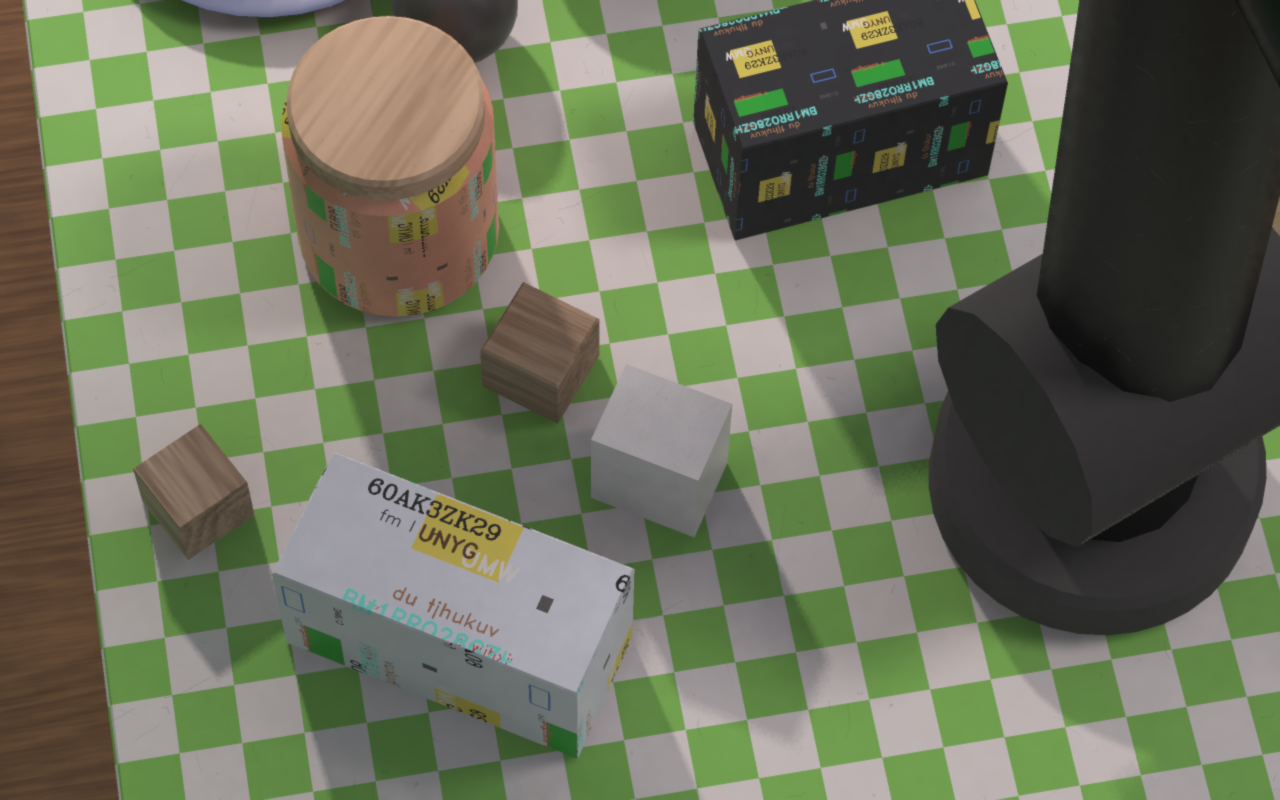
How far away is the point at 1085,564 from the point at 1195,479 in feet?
0.19

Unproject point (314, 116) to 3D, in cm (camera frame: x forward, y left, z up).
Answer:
(141.8, 13.4, 11.6)

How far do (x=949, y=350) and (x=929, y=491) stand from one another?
0.378ft

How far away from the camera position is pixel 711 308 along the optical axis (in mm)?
1514

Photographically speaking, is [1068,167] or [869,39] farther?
[869,39]

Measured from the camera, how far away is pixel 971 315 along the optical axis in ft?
4.37

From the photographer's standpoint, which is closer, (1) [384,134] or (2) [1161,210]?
(2) [1161,210]

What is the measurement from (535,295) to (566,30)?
0.525 feet

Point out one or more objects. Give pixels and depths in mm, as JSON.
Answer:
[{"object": "block", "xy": [540, 352], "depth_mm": 1462}]

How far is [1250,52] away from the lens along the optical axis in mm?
1113

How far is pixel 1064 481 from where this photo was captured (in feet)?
4.37

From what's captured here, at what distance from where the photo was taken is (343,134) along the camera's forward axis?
4.640ft

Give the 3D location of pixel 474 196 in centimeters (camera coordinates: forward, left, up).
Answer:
(144.5, 6.9, 8.5)

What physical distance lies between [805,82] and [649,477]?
0.603ft

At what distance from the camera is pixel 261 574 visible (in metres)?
1.46

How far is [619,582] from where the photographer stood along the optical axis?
1.38 m

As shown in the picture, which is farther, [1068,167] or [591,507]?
[591,507]

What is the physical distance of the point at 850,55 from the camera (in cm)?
147.5
